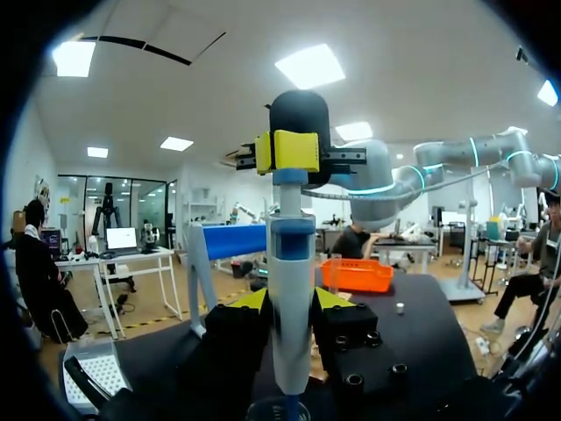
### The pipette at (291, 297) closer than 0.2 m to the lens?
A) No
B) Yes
B) Yes

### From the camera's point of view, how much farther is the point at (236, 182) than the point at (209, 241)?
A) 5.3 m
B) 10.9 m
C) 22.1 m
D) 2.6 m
A) 5.3 m

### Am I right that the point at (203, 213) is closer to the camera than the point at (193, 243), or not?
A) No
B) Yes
A) No

